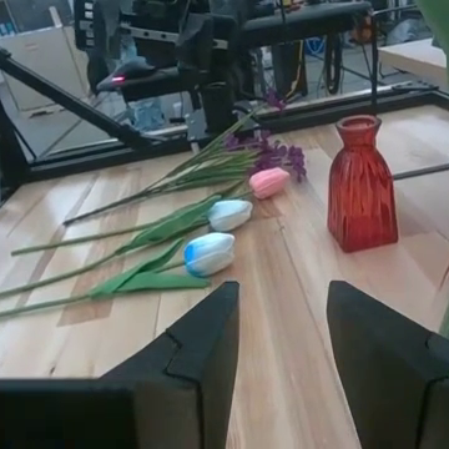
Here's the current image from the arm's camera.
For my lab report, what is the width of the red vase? 5.3 cm
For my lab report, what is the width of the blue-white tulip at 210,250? 4.4 cm
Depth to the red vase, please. 35.3 cm
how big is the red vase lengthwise 11.4 cm
